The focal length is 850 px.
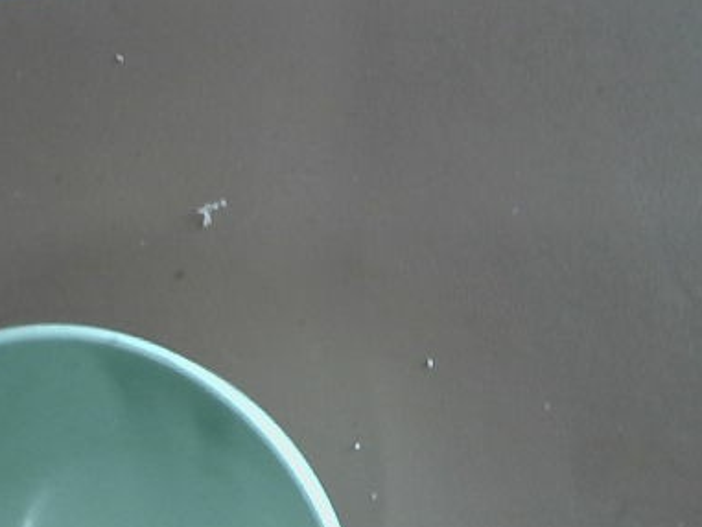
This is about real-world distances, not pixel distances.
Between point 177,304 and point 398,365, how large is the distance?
64 mm

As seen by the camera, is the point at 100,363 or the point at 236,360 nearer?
the point at 100,363

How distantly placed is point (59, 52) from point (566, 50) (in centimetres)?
14.6

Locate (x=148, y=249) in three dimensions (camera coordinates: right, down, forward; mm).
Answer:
(-58, -4, 241)

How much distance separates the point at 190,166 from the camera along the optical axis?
0.240 m

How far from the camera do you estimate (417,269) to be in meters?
0.229

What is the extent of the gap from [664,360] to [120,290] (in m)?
0.146

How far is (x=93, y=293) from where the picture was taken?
24.3 centimetres

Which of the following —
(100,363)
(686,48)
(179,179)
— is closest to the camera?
(100,363)

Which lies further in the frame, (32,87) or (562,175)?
(32,87)

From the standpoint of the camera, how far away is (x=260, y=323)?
0.235 m

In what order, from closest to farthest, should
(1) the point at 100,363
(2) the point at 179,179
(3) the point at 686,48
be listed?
(1) the point at 100,363
(3) the point at 686,48
(2) the point at 179,179

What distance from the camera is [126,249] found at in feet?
0.794

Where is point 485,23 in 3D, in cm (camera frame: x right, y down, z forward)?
(3.6, -6.5, 22.7)

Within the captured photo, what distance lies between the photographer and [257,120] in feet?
0.778

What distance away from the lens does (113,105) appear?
9.63 inches

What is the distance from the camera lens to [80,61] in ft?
0.809

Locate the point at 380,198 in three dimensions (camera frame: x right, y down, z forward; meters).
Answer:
(0.008, -0.018, 0.231)

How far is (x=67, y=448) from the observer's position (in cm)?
22.7

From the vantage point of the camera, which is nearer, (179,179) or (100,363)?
(100,363)

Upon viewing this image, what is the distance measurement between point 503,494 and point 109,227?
130mm

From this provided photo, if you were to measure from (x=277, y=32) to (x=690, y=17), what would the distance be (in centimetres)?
10.9

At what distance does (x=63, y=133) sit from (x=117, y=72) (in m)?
0.024
